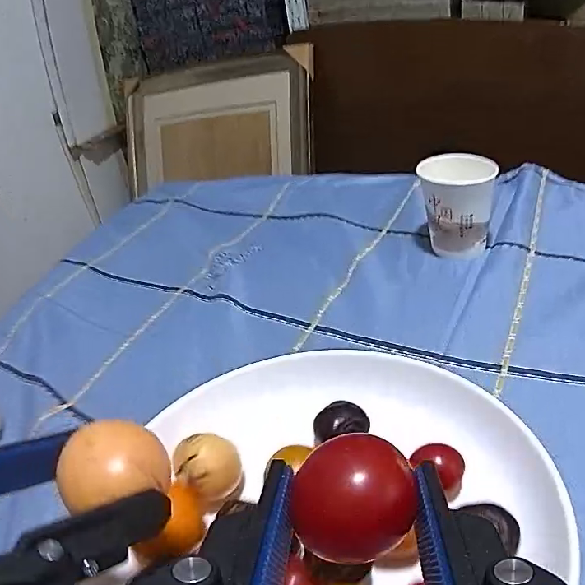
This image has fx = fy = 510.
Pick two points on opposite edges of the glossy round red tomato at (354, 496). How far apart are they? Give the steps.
Physical span ≈ 3.0 cm
Endpoints: (354, 434), (354, 564)
Span in the image = 564 - 434 = 130 px
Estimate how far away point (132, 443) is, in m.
0.16
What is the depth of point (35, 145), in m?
1.19
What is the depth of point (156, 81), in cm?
135.3
